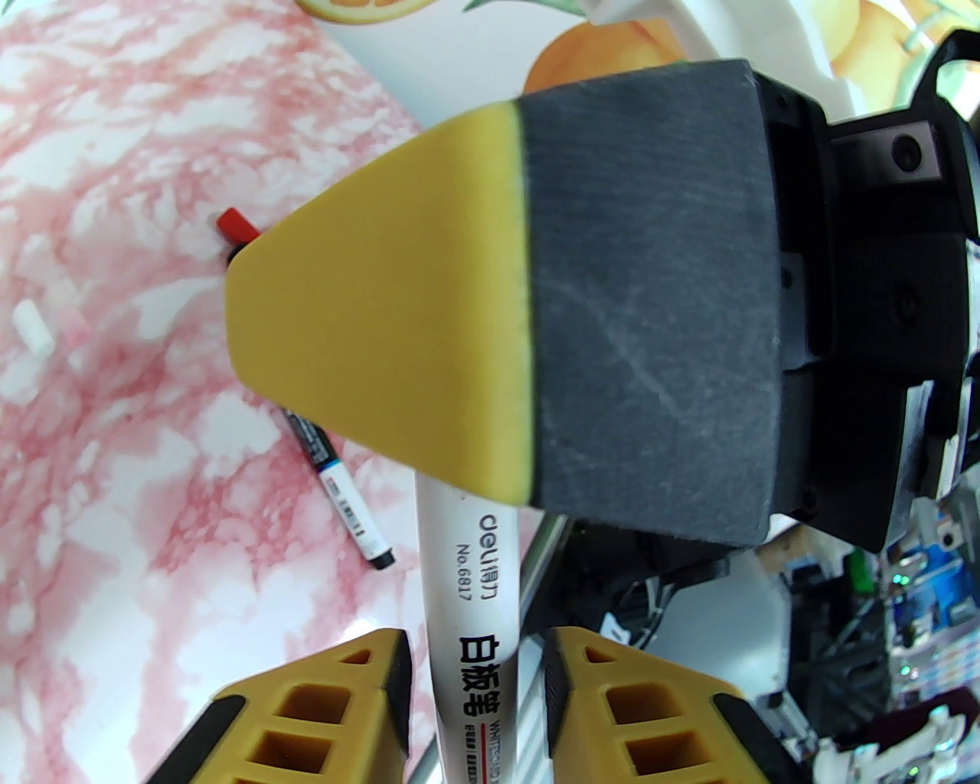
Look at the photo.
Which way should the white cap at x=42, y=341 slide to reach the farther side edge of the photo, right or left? right
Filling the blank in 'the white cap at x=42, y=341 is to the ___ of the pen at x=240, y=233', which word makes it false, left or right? right
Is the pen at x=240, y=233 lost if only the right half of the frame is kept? yes
